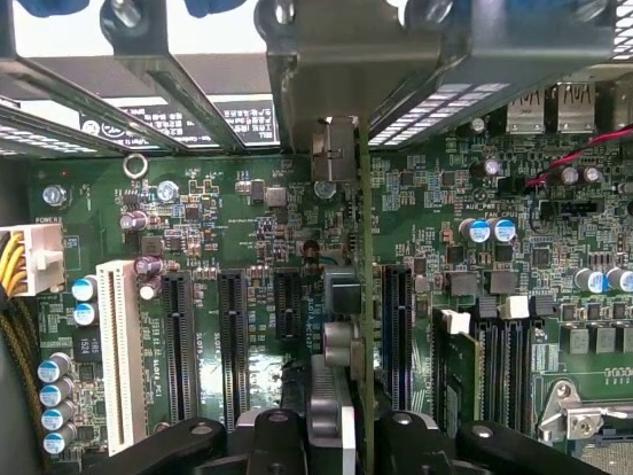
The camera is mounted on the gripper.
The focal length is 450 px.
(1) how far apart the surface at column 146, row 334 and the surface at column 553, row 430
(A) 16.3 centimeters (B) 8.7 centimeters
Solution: (A) 16.3 centimeters
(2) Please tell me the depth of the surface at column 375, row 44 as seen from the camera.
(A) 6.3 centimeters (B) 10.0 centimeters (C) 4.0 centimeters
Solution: (A) 6.3 centimeters
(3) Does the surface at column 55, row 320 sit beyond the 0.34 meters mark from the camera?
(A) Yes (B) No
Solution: (B) No
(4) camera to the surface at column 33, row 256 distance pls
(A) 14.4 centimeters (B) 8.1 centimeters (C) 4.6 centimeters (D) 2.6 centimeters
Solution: (A) 14.4 centimeters
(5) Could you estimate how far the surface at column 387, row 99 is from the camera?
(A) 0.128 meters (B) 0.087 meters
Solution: (B) 0.087 meters
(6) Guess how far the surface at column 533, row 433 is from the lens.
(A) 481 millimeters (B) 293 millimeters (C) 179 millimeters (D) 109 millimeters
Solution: (C) 179 millimeters
